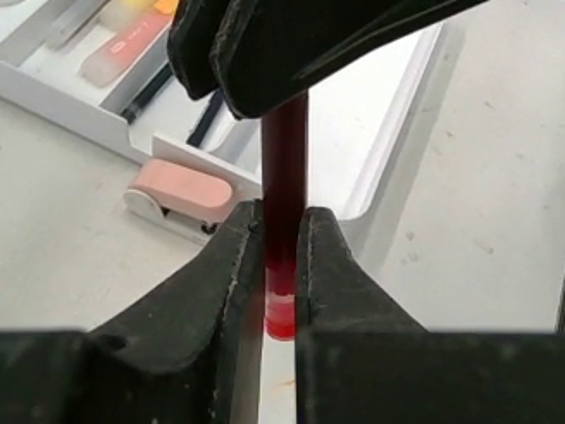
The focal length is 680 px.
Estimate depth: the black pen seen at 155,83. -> 46.4 centimetres
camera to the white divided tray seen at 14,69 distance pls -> 41.6 centimetres
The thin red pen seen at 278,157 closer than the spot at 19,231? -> yes
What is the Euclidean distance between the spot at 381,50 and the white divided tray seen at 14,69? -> 27.5 centimetres
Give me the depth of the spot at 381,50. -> 53.3 centimetres
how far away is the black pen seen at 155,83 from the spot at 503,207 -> 25.9 centimetres
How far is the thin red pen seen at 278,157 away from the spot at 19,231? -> 31.1 centimetres
